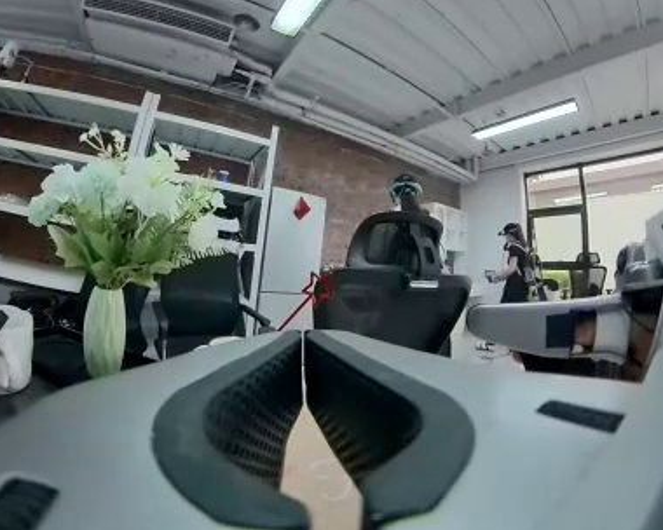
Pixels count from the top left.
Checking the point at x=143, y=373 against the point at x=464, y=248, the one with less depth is the point at x=143, y=373.
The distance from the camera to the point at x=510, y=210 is 382 cm.
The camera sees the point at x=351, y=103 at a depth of 277 cm.
